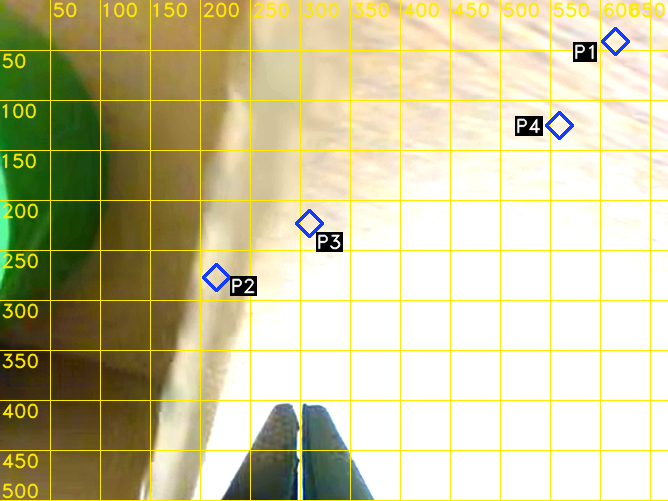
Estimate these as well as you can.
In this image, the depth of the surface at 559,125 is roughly 14.4 cm.
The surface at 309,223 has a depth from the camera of 14.6 cm.
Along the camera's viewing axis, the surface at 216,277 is 14.7 cm out.
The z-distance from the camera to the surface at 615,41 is 13.9 cm.
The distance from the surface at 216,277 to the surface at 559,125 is 10.6 cm.
